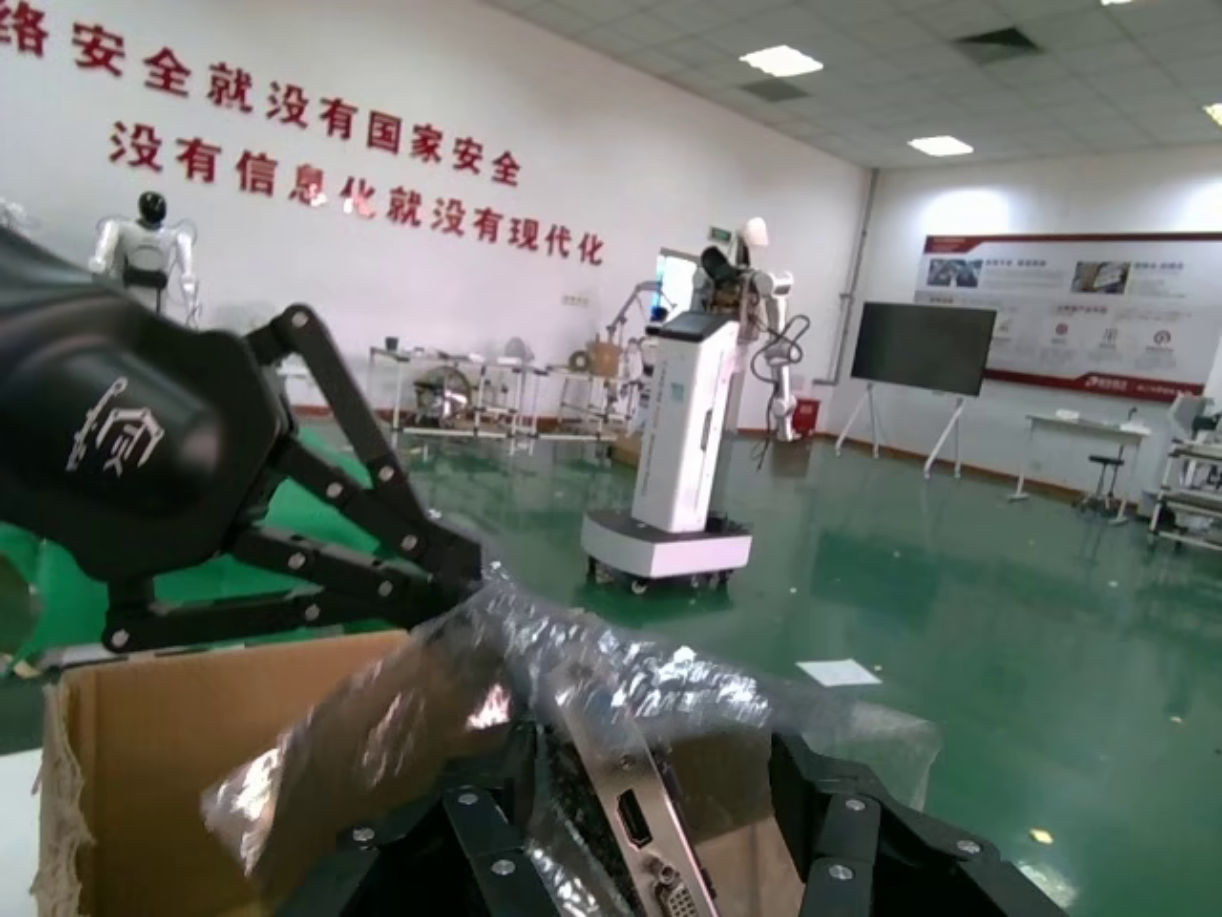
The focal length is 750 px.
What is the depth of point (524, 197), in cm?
602.9
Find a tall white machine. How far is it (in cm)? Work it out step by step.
Position in the image: (676, 535)
Edge pixels: (652, 581), (762, 272)
Apparent span = sqrt((762 - 652)^2 + (581 - 272)^2) = 328 px
Actual span ≈ 136.2 cm
Depth = focal length * actual span / apparent span = 750 * 136.2 / 328 = 311.4 cm
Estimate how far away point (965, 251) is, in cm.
705.9
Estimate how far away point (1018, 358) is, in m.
6.760
